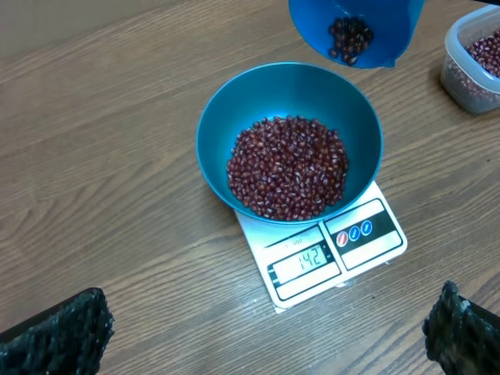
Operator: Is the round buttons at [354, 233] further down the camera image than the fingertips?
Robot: No.
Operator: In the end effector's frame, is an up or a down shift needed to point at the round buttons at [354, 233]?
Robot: Down.
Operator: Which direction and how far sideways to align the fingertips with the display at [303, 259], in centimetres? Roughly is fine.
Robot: Right by 3 cm.
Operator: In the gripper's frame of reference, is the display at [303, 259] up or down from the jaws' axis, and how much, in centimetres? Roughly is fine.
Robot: Down by 14 cm.
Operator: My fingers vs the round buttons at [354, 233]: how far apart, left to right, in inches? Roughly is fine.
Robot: Right by 3 in.
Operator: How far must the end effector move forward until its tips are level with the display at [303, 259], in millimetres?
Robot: 206 mm.
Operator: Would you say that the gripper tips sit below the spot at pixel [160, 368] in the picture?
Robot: No.
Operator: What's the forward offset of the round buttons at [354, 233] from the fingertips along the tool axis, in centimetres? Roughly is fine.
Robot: 22 cm.
